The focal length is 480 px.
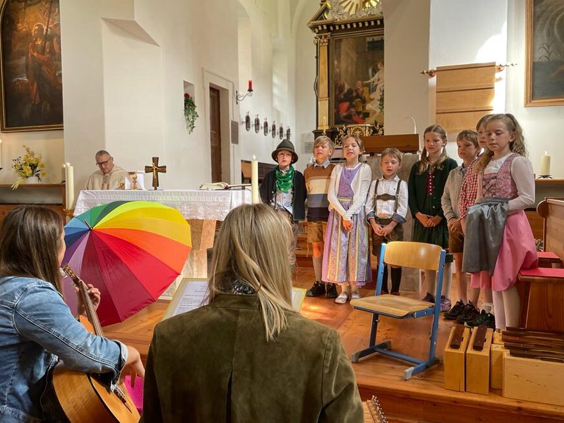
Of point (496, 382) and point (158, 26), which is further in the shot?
point (158, 26)

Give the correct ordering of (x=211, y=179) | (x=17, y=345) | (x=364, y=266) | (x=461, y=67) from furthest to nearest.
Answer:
1. (x=211, y=179)
2. (x=461, y=67)
3. (x=364, y=266)
4. (x=17, y=345)

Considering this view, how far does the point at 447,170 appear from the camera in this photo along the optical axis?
3950 mm

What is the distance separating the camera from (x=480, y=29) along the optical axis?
5.74 meters

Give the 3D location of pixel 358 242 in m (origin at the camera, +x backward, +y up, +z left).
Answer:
(-4.11, -0.27, -0.66)

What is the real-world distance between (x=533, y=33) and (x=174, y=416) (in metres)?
6.62

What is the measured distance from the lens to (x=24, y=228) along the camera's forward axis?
4.65ft

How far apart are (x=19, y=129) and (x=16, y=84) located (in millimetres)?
733

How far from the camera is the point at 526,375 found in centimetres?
234

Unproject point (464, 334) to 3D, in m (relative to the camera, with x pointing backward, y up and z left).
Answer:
(-2.72, -0.70, -1.04)

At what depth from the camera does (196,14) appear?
8.17 metres

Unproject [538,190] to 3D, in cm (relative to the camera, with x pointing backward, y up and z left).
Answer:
(-574, 25, -308)

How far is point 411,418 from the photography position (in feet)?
8.13

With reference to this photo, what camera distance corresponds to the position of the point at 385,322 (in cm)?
369

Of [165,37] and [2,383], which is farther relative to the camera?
[165,37]

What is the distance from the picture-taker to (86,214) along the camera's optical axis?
2373mm

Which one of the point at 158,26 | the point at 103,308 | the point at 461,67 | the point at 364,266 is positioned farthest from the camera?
the point at 158,26

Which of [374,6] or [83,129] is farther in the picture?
[374,6]

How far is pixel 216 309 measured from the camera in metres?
1.06

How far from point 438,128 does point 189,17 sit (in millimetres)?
5604

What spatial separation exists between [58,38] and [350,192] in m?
5.87

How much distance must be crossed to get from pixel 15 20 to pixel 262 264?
8.45 m

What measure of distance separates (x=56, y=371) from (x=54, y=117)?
23.3 feet
